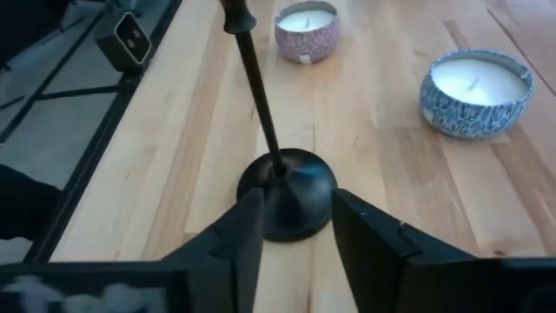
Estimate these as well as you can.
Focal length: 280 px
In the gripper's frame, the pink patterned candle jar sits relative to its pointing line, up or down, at eight centimetres up.
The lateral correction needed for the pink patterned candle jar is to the right.
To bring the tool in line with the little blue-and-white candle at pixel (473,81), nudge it right.
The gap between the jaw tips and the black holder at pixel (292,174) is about seven centimetres.
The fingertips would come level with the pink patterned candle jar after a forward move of twenty centimetres.
